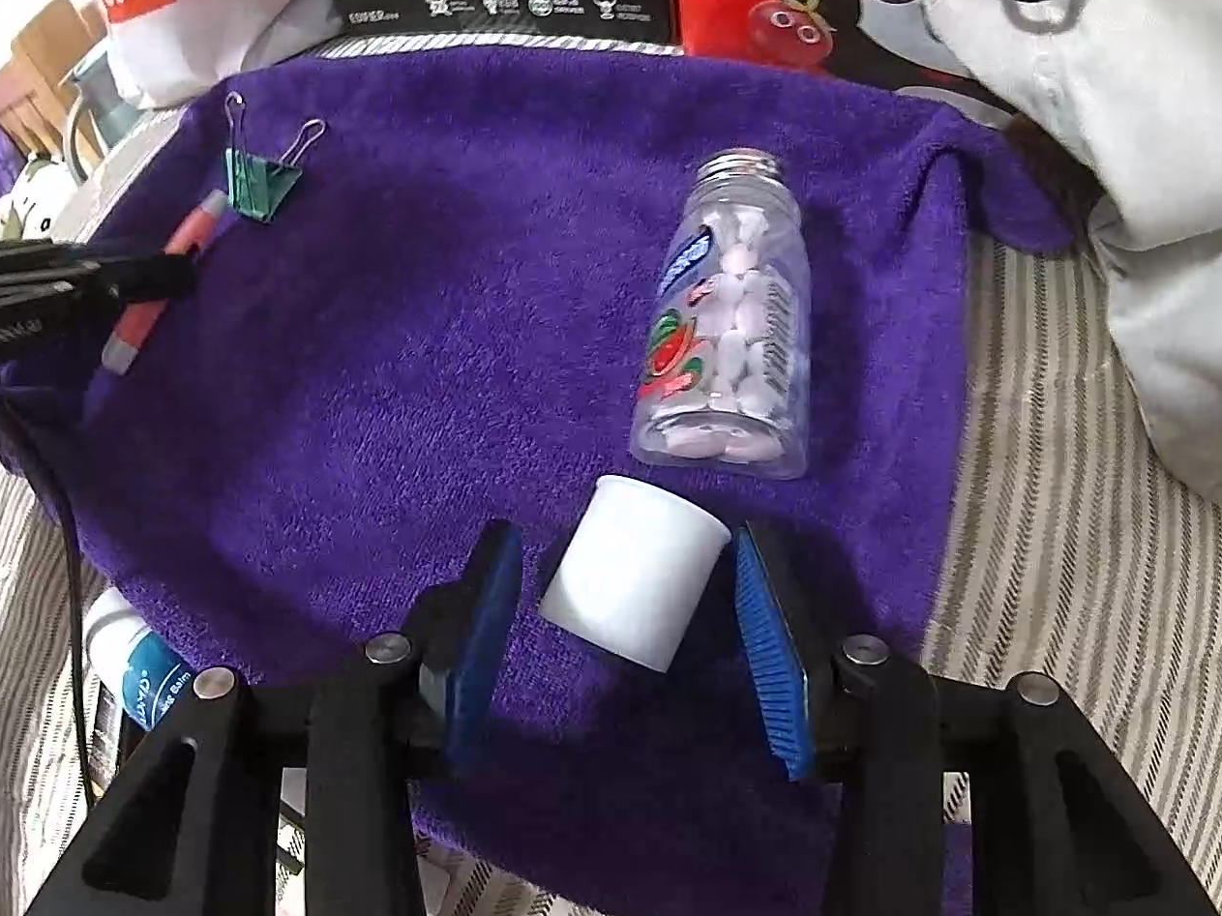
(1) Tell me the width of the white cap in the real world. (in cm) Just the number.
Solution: 2.7
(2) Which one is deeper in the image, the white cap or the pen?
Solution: pen
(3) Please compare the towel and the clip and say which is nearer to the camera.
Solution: towel
